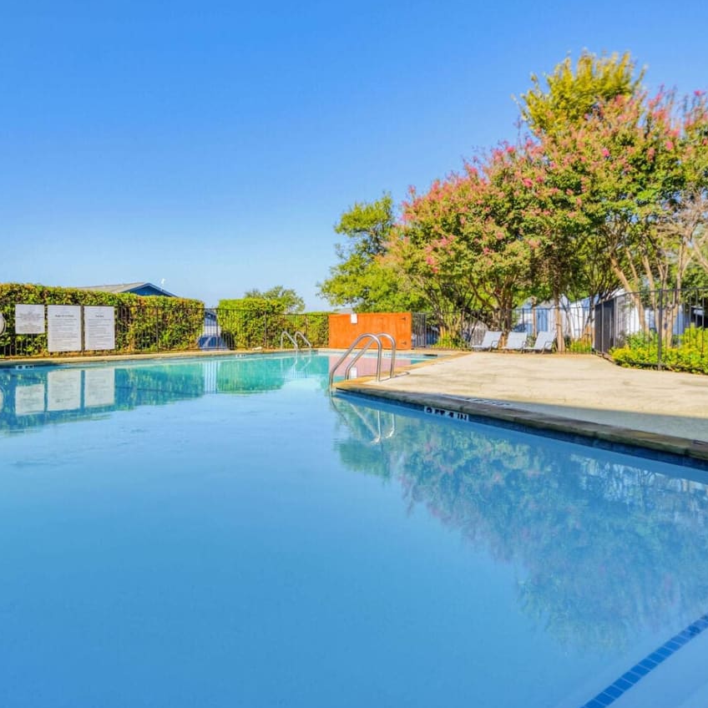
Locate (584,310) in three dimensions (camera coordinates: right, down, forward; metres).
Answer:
(8.04, -1.53, 18.37)

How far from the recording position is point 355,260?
26483mm

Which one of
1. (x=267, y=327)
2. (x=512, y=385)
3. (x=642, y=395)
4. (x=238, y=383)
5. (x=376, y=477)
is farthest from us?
(x=267, y=327)

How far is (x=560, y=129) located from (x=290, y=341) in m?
12.1

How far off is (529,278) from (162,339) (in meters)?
12.5

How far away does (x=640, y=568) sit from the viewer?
2.52 metres

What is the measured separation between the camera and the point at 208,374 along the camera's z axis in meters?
12.3

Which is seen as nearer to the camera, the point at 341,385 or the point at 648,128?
the point at 341,385

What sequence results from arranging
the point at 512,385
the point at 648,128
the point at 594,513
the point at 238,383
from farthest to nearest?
the point at 648,128
the point at 238,383
the point at 512,385
the point at 594,513

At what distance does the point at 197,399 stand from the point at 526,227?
35.6 ft

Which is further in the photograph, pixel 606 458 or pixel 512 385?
pixel 512 385

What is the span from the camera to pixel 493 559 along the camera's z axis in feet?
8.63

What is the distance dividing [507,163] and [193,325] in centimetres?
1154

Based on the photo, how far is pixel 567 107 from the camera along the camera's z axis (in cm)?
1563

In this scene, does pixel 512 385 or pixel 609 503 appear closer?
pixel 609 503

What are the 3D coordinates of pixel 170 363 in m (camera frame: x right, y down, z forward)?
(-5.19, 0.27, 14.78)

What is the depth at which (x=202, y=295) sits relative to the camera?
70.7ft

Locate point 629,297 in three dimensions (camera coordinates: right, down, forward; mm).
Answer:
(7632, -1565, 14637)

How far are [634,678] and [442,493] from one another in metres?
2.08

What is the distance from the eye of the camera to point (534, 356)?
46.1 ft

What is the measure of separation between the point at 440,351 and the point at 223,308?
800 cm

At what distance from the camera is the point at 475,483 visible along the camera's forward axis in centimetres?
395

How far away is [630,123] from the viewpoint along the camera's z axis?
40.9 feet
